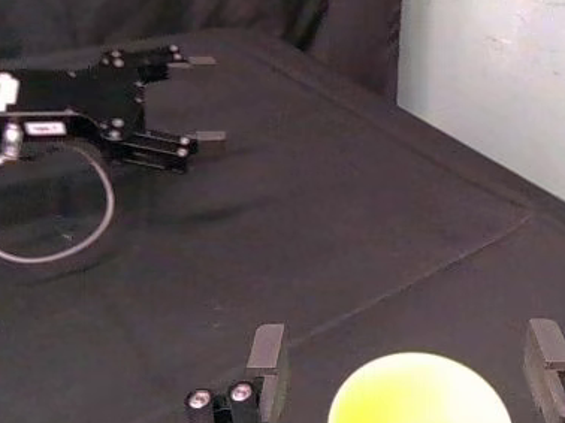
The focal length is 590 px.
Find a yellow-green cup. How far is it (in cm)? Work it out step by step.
Position in the image: (411, 405)
Edges: (330, 413), (506, 410)
Apparent size = sqrt((506 - 330)^2 + (413 - 410)^2) = 176 px
Actual size ≈ 6.3 cm
Depth = focal length * actual size / apparent size = 590 * 6.3 / 176 = 21.1 cm
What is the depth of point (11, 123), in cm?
35.9
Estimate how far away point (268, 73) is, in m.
0.725
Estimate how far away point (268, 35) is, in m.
0.849
